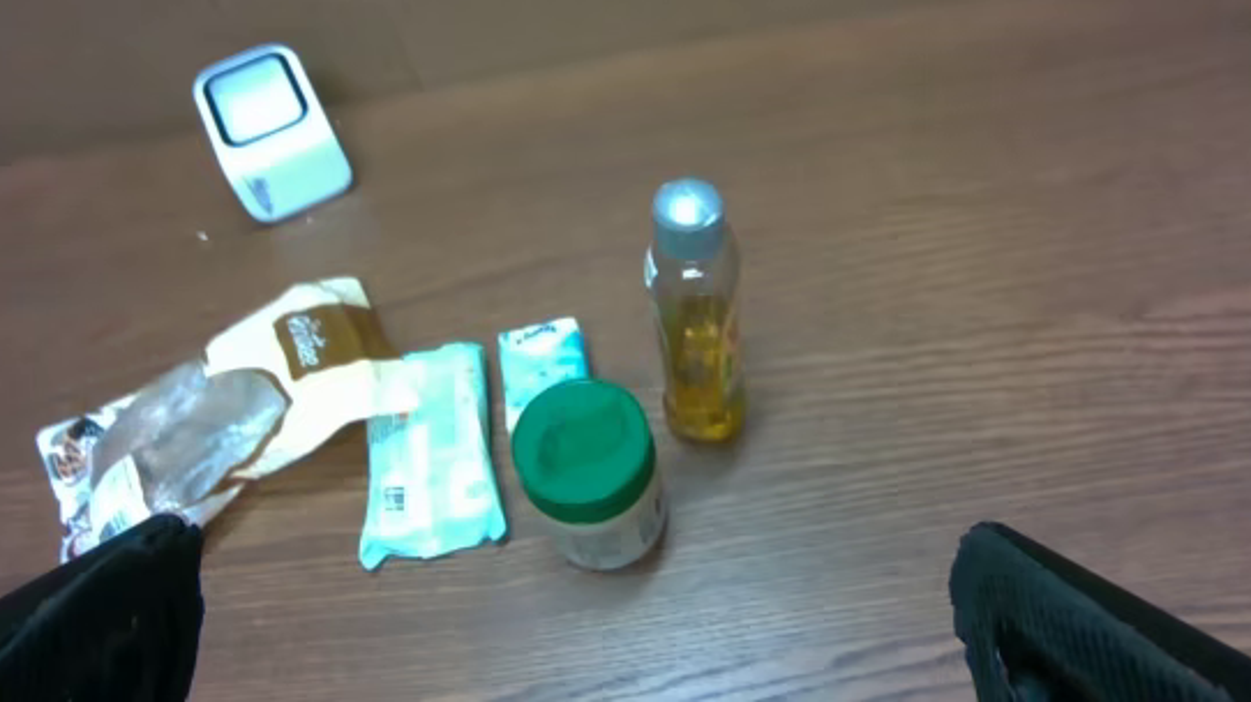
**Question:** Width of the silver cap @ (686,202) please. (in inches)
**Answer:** 1.2in

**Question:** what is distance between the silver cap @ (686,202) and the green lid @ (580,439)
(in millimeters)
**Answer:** 118mm

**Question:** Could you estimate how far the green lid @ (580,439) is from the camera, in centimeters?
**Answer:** 34.4cm

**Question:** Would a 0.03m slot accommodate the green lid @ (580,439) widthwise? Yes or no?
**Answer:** No

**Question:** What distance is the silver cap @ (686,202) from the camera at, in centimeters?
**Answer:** 32.2cm

